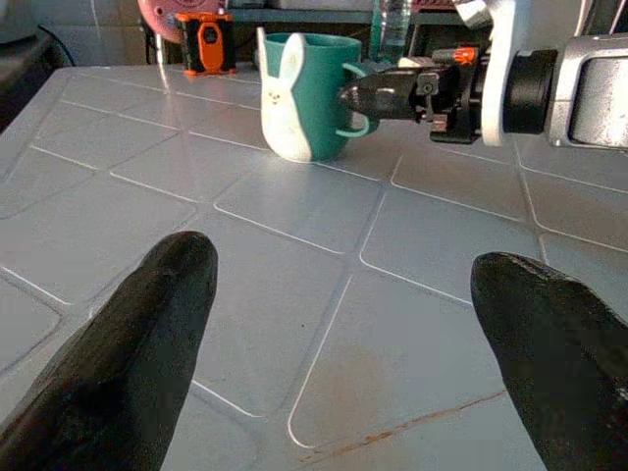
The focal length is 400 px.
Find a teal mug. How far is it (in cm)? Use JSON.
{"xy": [304, 68], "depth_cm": 27.8}
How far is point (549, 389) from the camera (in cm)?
7.1
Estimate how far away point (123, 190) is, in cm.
28.0
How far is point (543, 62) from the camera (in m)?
0.212
